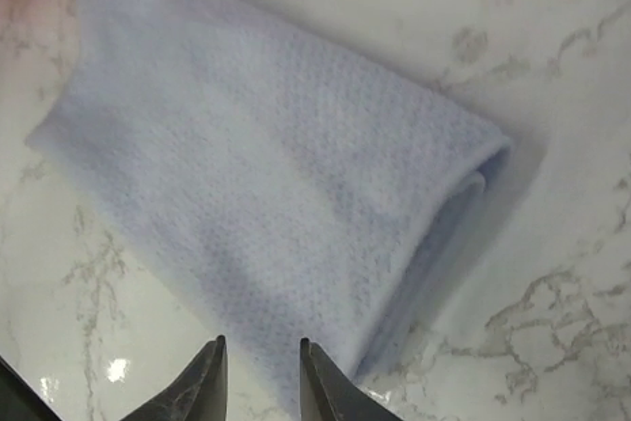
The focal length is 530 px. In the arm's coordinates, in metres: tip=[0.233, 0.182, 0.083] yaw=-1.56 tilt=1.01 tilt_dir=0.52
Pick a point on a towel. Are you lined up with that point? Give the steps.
Towel: at (288, 182)
Spot straight below the gripper: (365, 331)
Gap right in the image: about -0.038 m
Gap up in the image: about 0.059 m
Image right, in the arm's axes = (cos(yaw), sin(yaw)) = (cos(-1.56), sin(-1.56)) = (0.011, -1.000)
Image up, in the arm's axes = (-sin(yaw), cos(yaw)) = (1.000, 0.011)
Move = gap right * image right + gap up * image up = -0.038 * (0.011, -1.000) + 0.059 * (1.000, 0.011) = (0.059, 0.039) m
New position = tip + move = (0.233, 0.182) + (0.059, 0.039) = (0.292, 0.221) m
Length of the move = sqrt(0.059^2 + 0.039^2) = 0.071 m
Lined up (within 0.02 m)? 0.071 >= 0.02, so no
